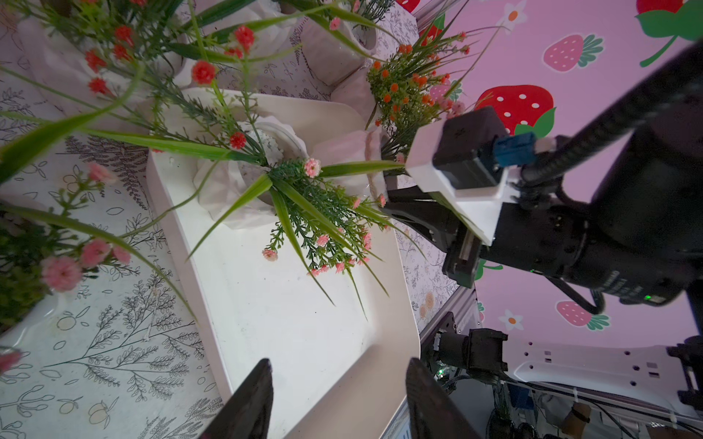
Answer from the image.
1. At what distance from the camera does point (622, 288) appear? A rough figure will do.
14 centimetres
2. What is the distance between point (622, 288) and point (571, 63), measured point to point? A rough figure will do.
63 centimetres
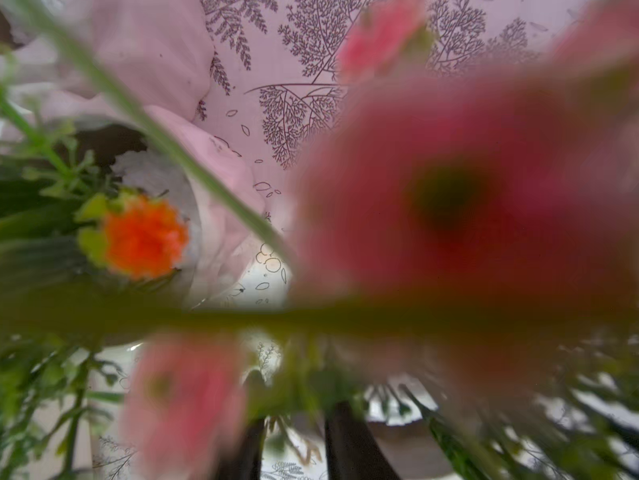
3. At what distance from the camera does point (298, 54) appear? A rough figure will do.
15 centimetres
4. What is the distance between point (312, 36) and point (330, 369), measured point to point? A rough figure will do.
16 centimetres
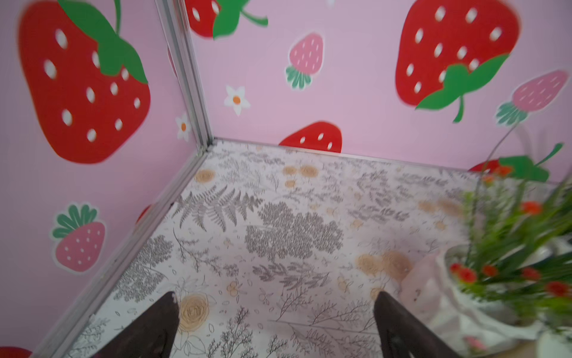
5. At what distance from the camera does point (445, 20) appear? A rough figure will do.
31 centimetres
6. What is the distance between point (445, 20) and point (195, 53), measured point to point? A rough figure will do.
41 centimetres
